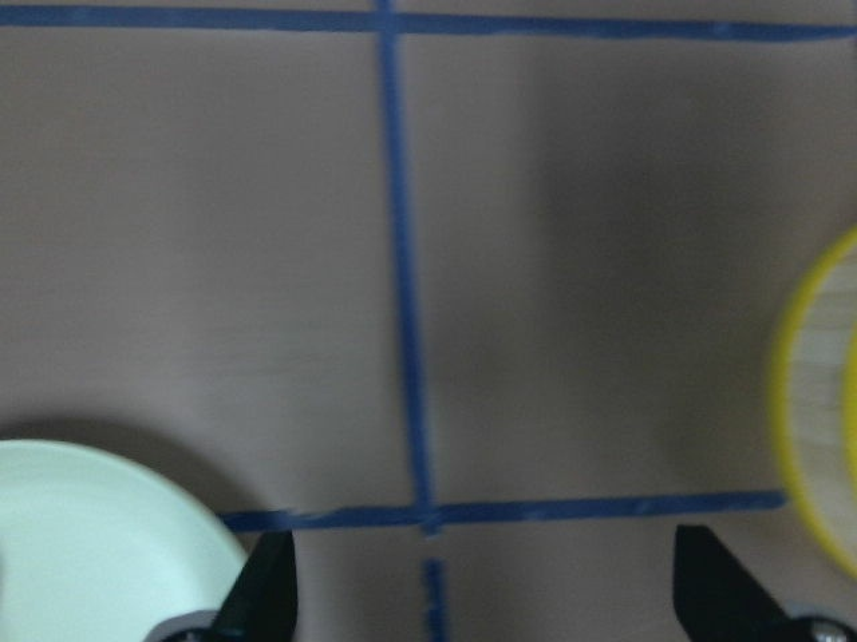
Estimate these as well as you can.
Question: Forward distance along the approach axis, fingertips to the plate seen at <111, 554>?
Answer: That'd be 10.7 cm.

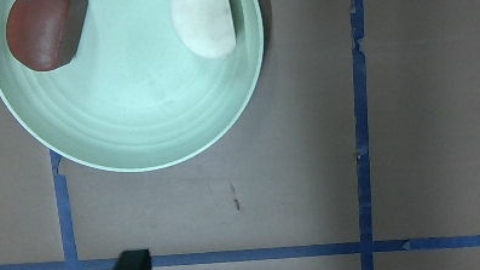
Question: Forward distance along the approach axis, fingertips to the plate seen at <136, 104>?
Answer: That'd be 27.3 cm.

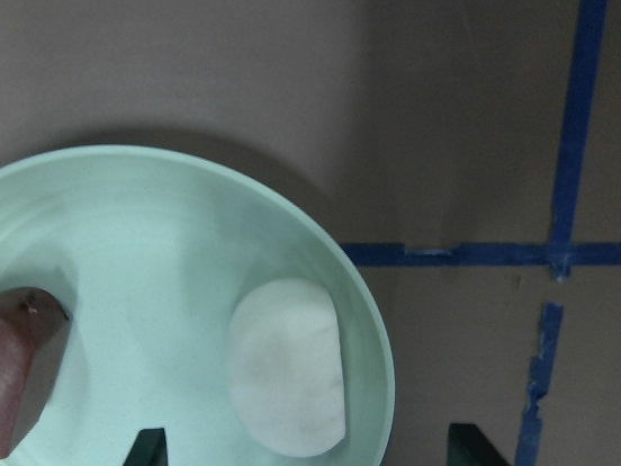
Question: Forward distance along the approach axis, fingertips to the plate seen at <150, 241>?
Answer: That'd be 5.2 cm.

